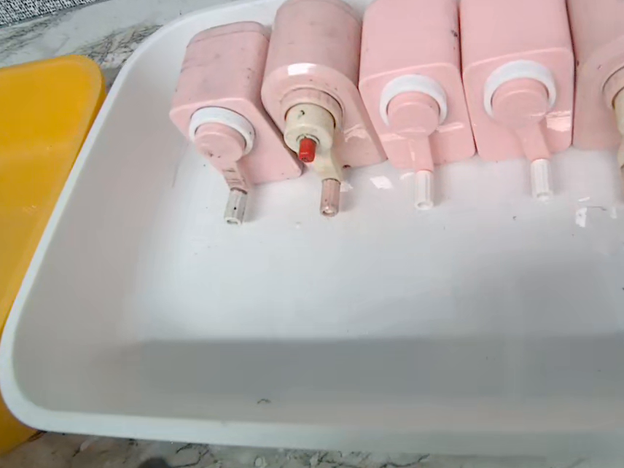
Q1. Report the depth value at pixel 601,189.
[A] 5.2 in [B] 9.7 in
A1. B

Q2. Pixel 386,196 or pixel 163,429: which one is nearer the camera?
[A] pixel 386,196 [B] pixel 163,429
A2. B

Q3. How far back from the lens is pixel 227,28?
[A] 1.4 in [B] 12.3 in [C] 2.9 in [D] 6.0 in
A3. B

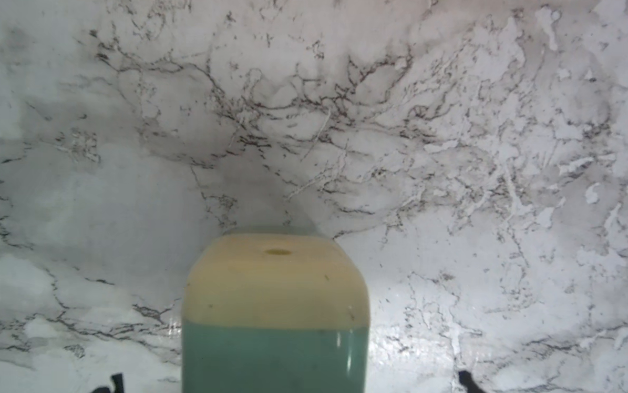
Q4. Report the depth value at pixel 408,320.
[A] 31.9 in [B] 7.0 in [C] 19.3 in [D] 11.6 in
A4. B

Q5. Pixel 534,160 or pixel 33,44: which one is nearer the camera?
[A] pixel 33,44 [B] pixel 534,160
A5. A

Q6. How far back from the lens is pixel 45,27?
[A] 18.5 in [B] 5.8 in [C] 8.6 in [D] 12.6 in
A6. B

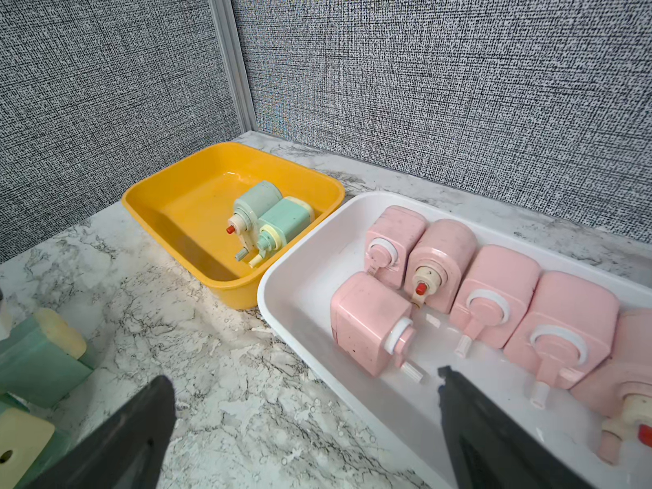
Q7. Report the depth value at pixel 169,93.
[A] 46.6 in [B] 142.4 in [C] 26.6 in [D] 81.4 in
A7. C

Q8. Pixel 234,426 or pixel 212,214: which one is nearer the camera?
[A] pixel 234,426 [B] pixel 212,214
A8. A

Q9. How far back from the lens is pixel 615,146?
[A] 16.1 in [B] 29.9 in
A9. A

